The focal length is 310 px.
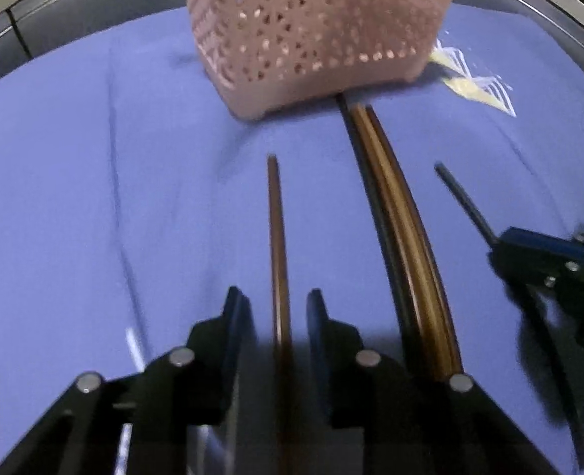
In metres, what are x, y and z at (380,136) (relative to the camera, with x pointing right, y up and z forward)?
(0.050, 0.057, 0.165)

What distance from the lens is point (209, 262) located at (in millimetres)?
133

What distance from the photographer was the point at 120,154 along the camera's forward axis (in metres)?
0.15

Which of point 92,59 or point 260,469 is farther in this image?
point 92,59

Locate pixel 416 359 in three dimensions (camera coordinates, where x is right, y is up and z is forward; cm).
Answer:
(5.4, -5.2, 11.9)

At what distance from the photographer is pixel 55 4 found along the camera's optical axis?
285 mm

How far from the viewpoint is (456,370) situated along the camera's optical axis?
0.12 m

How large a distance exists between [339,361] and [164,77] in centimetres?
21.0

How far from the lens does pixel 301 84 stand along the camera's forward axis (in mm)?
160

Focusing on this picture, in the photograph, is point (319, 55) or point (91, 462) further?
point (319, 55)

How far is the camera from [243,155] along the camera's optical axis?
159 millimetres

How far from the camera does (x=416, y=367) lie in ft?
0.39

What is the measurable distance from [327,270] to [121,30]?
0.32 meters

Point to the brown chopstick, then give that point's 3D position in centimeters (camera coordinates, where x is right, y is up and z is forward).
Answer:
[277, 231], at (-0.6, 0.3, 14.0)

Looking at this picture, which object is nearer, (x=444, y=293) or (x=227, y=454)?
(x=227, y=454)

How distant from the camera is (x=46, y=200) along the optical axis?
0.14 metres

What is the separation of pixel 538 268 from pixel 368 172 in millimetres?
100

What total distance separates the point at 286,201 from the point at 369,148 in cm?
5.6
